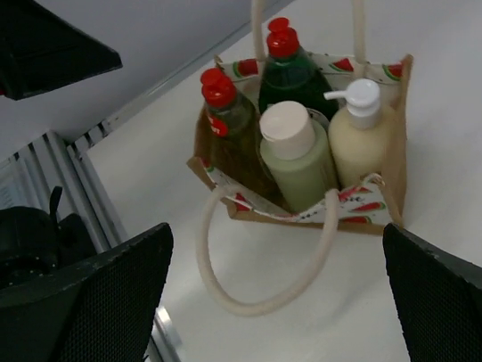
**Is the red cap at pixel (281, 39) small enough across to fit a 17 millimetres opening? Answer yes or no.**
no

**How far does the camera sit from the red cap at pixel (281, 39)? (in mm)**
about 311 millimetres

